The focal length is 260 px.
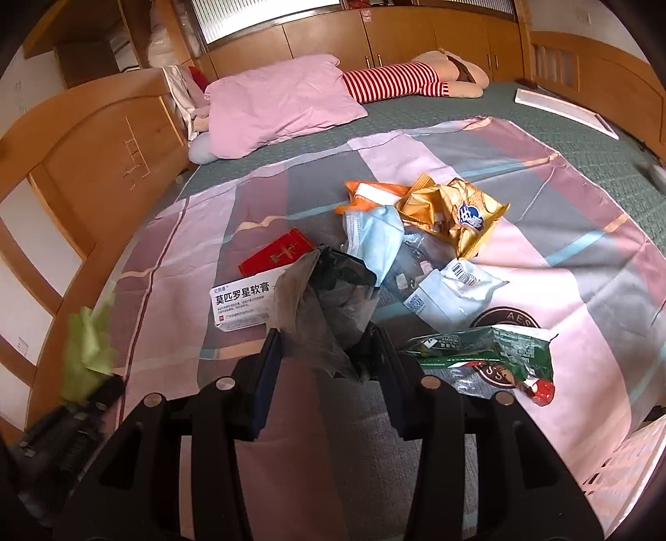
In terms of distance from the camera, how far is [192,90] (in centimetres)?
73.4

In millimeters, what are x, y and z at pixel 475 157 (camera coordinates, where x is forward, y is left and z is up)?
(379, -265, 205)

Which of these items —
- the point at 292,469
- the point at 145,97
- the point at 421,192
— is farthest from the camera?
the point at 145,97

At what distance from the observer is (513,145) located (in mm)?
385

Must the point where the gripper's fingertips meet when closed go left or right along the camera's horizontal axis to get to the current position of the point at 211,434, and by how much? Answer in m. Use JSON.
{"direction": "left", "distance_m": 0.032}

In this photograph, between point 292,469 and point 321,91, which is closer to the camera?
point 292,469

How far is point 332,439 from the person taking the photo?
165mm

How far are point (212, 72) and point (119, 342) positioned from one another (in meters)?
1.258

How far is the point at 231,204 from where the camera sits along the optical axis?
462 millimetres

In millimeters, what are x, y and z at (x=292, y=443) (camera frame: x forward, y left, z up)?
(168, 30, -137)

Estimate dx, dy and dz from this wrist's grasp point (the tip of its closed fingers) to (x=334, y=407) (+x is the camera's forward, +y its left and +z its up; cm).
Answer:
(5.4, -0.2, -7.3)

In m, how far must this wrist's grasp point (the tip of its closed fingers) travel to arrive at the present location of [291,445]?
0.113

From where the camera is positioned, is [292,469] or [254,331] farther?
[254,331]

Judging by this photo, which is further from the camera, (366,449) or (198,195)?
(198,195)

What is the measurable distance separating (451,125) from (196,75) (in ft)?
3.444

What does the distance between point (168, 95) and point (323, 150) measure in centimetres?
70.1

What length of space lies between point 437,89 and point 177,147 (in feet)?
3.195

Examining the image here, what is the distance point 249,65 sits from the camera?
2.925ft

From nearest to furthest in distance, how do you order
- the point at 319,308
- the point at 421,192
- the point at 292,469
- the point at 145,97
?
the point at 319,308 < the point at 292,469 < the point at 421,192 < the point at 145,97

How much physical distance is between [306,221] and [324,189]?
0.085 meters

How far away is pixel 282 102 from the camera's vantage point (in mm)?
639

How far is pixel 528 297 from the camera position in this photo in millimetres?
194

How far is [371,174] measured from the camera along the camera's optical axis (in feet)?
1.330

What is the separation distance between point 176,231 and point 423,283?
482 millimetres

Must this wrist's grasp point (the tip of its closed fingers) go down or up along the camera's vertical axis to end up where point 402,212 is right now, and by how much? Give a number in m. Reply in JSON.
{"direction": "up", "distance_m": 0.094}

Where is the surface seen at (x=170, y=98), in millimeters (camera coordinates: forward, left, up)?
(660, 598, 644)

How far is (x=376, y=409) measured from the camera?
17.5 cm
